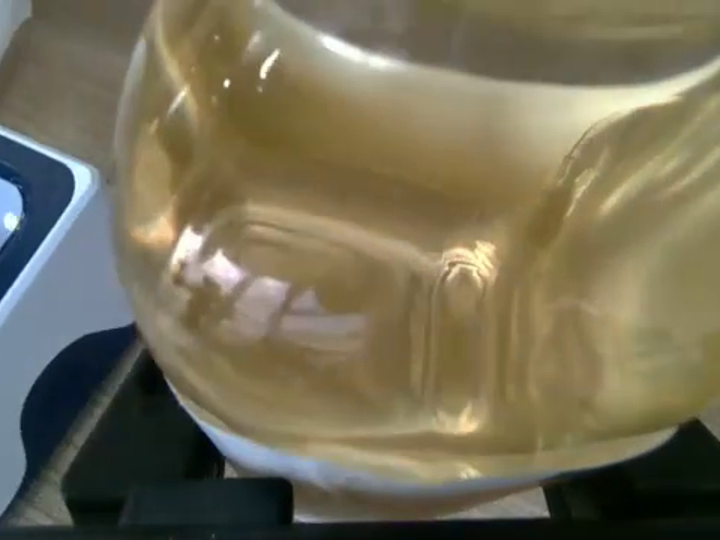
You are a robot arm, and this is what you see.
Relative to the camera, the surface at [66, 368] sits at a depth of 0.143 metres.
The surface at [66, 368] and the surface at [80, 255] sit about 0.038 metres from each other.
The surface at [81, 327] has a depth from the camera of 0.142 metres.
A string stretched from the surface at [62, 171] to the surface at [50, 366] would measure 0.058 metres.
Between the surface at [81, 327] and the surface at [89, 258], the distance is 0.023 metres.
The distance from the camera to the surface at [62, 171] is 0.123 metres.
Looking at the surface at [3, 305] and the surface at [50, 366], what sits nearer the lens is the surface at [3, 305].
